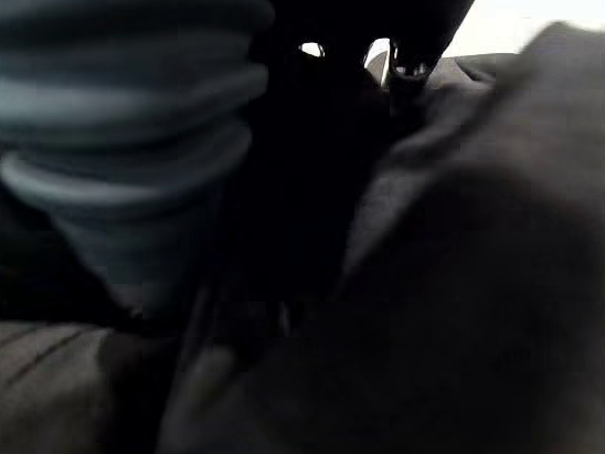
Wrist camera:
Quick one: depth of the point at x=537, y=43?
0.086 meters
What is the distance between the point at x=583, y=161 and the point at x=583, y=190, measured point to point?
0.009 meters
I want to know how far the point at x=537, y=43 is from the point at x=475, y=316.
0.075 meters
What's the range from the camera to the point at x=475, y=316?
0.050 meters
Tell me the distance from the viewpoint to the point at x=229, y=443.
0.044 meters
